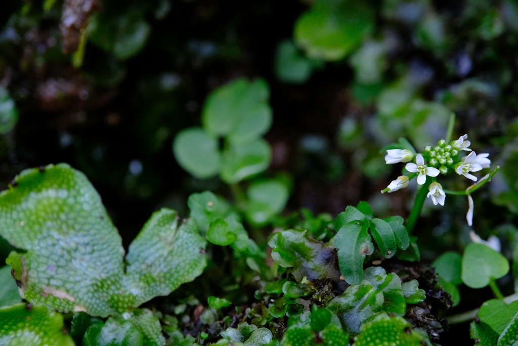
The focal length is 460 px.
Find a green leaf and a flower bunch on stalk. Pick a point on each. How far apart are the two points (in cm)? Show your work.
Green leaf: at (303, 255), depth ≈ 7.2 cm
Flower bunch on stalk: at (437, 166), depth ≈ 7.2 cm
Difference across the image ≈ 2.5 cm
Depth difference = 7.2 − 7.2 = 0.0 cm
Straight-line distance = √(difference across the image² + depth difference²) = √(2.5² + 0.0²) = 2.5 cm
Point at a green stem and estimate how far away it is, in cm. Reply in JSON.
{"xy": [417, 206], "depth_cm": 7.7}
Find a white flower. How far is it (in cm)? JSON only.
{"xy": [422, 169], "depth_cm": 7.0}
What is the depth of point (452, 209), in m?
0.103
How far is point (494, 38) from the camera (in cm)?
11.1
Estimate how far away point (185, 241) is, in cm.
7.9
